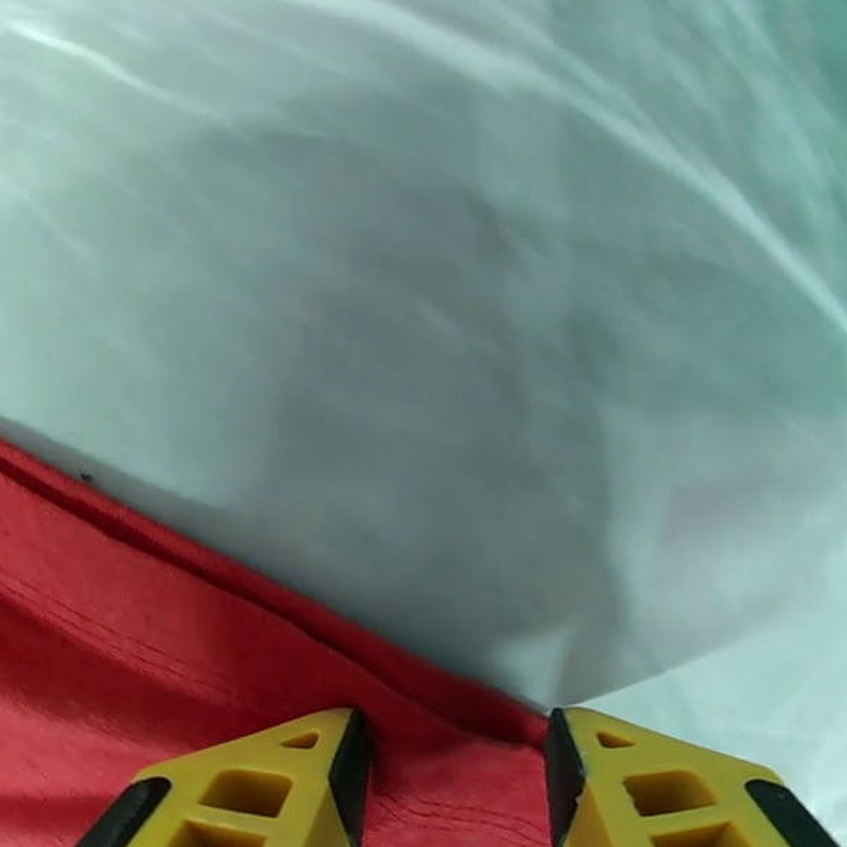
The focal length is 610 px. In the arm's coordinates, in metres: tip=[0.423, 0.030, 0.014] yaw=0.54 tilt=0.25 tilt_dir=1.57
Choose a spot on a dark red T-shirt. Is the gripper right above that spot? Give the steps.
Dark red T-shirt: pixel (60, 645)
Where the gripper would land: (471, 732)
Error right in the image ≈ -0.068 m
Error up in the image ≈ 0.017 m
Image right, in the arm's axes = (cos(yaw), sin(yaw)) = (cos(0.54), sin(0.54)) = (0.858, 0.514)
Image up, in the arm's axes = (-sin(yaw), cos(yaw)) = (-0.514, 0.858)
Move = error right * image right + error up * image up = -0.068 * (0.858, 0.514) + 0.017 * (-0.514, 0.858) = (-0.067, -0.020) m
Target = tip + move = (0.423, 0.030) + (-0.067, -0.020) = (0.356, 0.010) m
Length of the move = sqrt((-0.067)^2 + (-0.020)^2) = 0.070 m
Lined up (within 0.02 m)? 0.070 >= 0.02, so no
